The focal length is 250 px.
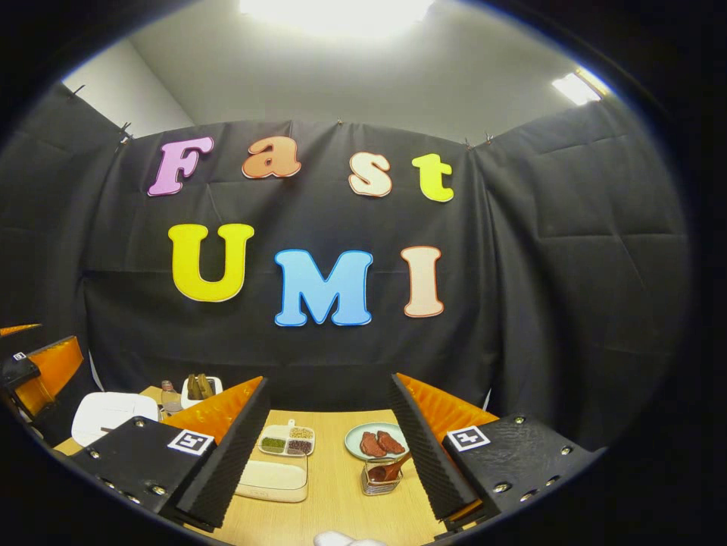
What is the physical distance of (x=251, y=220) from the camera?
2.587ft

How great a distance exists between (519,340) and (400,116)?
5.483ft

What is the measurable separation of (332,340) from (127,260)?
91.3 centimetres

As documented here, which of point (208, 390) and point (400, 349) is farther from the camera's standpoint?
point (400, 349)

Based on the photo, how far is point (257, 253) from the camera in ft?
2.580

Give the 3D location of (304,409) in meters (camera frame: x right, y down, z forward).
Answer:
(-0.202, 0.581, 0.769)

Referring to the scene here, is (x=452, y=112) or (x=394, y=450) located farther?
(x=452, y=112)

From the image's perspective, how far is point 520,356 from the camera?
759 millimetres

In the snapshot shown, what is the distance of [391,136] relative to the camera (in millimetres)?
1012

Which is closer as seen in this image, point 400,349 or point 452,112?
point 400,349

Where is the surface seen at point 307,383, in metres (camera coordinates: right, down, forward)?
(-0.192, 0.453, 0.784)

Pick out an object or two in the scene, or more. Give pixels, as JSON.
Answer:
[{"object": "rice cooker", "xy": [113, 414]}, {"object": "small chopstick holder", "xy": [380, 477]}, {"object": "shallow white box", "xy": [272, 477]}]

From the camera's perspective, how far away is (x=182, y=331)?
68.2cm

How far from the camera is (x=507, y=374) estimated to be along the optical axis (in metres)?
0.779

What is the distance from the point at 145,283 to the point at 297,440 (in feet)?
2.720

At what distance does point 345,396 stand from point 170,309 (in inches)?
29.73

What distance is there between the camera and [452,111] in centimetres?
139.0

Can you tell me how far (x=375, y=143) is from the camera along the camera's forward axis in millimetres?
977
